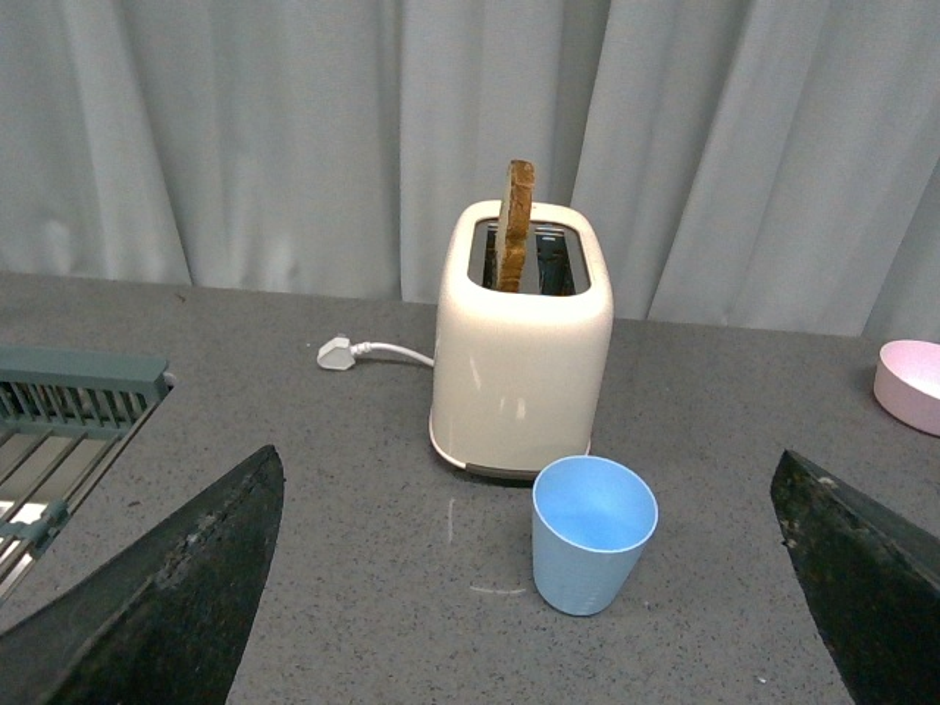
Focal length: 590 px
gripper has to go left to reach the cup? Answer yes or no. no
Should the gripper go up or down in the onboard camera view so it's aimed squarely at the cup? down
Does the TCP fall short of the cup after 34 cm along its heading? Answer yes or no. no
